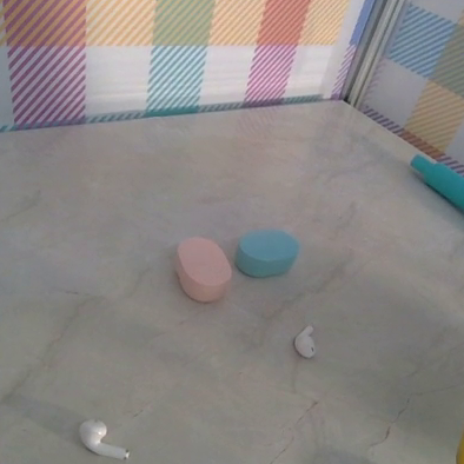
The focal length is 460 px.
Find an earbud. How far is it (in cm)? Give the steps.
Pixel: (303, 343)
Endpoints: (302, 329), (306, 358)
Size in pixels = √((306 − 302)² + (358 − 329)²) = 29 px
Actual size ≈ 2.3 cm
Distance = focal length × actual size / size in pixels = 460 × 2.3 / 29 = 36.5 cm
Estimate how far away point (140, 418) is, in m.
0.29
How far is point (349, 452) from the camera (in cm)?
30.8
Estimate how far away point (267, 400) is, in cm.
32.5
